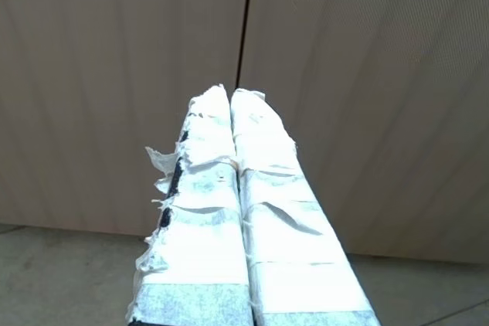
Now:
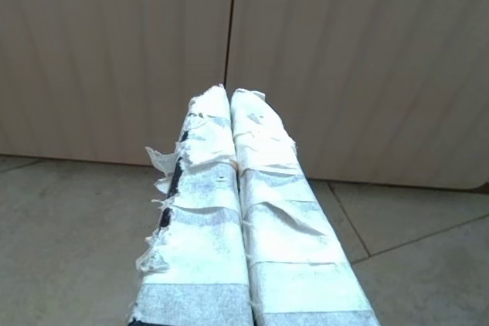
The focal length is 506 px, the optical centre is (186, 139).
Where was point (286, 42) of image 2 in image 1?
[298, 130]
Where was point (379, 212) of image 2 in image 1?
[397, 286]
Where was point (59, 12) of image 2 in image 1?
[36, 96]
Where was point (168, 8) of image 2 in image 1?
[163, 95]
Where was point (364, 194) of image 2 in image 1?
[379, 264]
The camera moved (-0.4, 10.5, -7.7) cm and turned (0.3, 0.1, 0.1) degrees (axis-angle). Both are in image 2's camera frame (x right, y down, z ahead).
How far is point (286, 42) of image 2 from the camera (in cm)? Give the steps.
Same point in image 1: (298, 130)
Lens distortion: small
Corrected for the turn = (298, 130) rotated by (-0.3, -0.1, -0.1) degrees = (297, 132)
Shift in y = 132 − 42 = 90 px
Pixels from centre = 132 − 139 = -7 px
Depth = (focal length × move down − pixels from centre × move ahead) ÷ shift = (506 × 10.5 − (-7) × (-7.7)) ÷ 90 = (5313 − 53.9) ÷ 90 = 5259.1 ÷ 90 = 58.4 cm
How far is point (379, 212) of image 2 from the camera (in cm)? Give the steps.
Same point in image 1: (397, 286)
Lens distortion: small
Corrected for the turn = (397, 286) rotated by (-0.3, -0.1, -0.1) degrees = (397, 288)
Shift in y = 288 − 212 = 76 px
Pixels from centre = 288 − 139 = 149 px
Depth = (focal length × move down − pixels from centre × move ahead) ÷ shift = (506 × 10.5 − 149 × (-7.7)) ÷ 76 = (5313 − (-1147.3)) ÷ 76 = 6460.3 ÷ 76 = 85.0 cm
